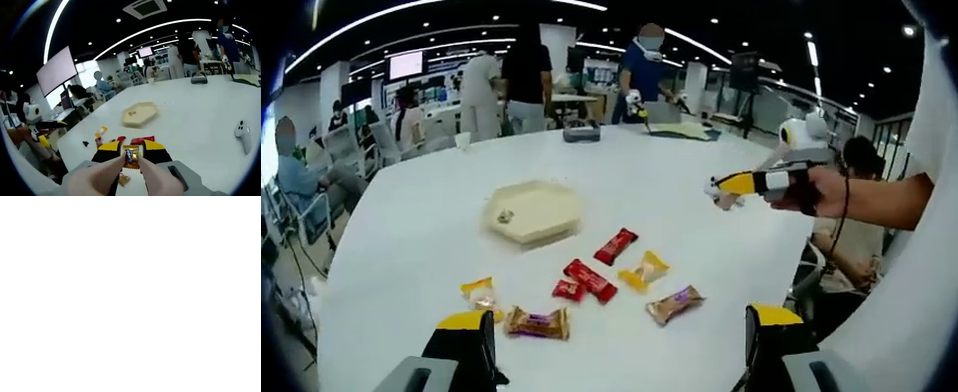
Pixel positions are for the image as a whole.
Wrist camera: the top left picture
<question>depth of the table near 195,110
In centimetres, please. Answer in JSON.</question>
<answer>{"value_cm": 33.0}</answer>
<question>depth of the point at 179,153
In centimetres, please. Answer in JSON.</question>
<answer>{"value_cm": 19.7}</answer>
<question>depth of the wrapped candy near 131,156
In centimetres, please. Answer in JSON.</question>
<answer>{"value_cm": 9.3}</answer>
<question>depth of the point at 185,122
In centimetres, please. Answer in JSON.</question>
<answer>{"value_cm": 30.1}</answer>
